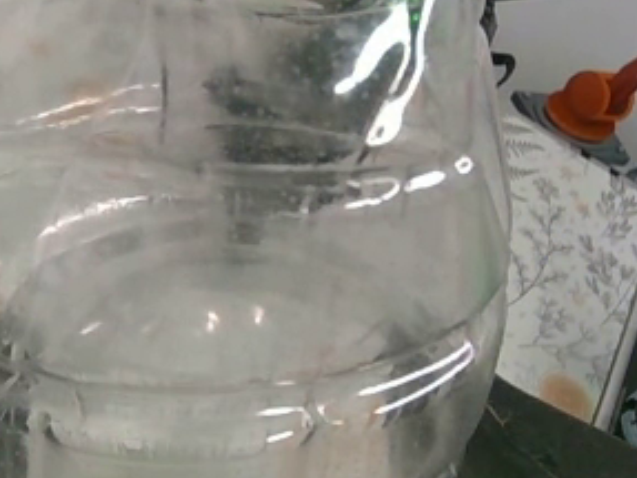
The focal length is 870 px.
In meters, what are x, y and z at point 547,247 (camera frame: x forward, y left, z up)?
(0.714, -0.178, -0.007)

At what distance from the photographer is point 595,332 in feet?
2.217

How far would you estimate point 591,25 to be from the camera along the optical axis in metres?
0.802

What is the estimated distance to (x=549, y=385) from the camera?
2.077ft

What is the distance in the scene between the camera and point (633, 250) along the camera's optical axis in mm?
748

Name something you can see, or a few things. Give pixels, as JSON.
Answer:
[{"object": "unlabelled bottle", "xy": [211, 198]}]

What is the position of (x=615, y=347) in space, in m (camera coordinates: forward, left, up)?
(0.673, -0.216, -0.080)

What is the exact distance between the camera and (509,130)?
0.794 metres

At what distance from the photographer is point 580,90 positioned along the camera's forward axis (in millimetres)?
844

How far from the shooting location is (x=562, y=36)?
82.0 centimetres

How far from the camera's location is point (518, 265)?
69.1 cm
